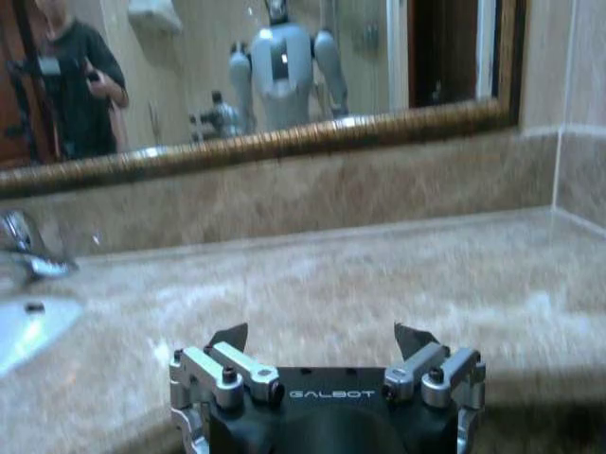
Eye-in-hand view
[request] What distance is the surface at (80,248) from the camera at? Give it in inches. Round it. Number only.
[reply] 29
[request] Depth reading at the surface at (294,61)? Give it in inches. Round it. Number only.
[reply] 53
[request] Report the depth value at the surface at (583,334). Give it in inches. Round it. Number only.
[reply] 13
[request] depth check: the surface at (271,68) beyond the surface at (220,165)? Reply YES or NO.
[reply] YES
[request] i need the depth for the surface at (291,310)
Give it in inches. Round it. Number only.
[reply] 17
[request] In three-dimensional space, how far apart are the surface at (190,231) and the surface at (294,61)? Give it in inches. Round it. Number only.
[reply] 34
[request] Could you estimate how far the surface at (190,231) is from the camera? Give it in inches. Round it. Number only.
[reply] 28
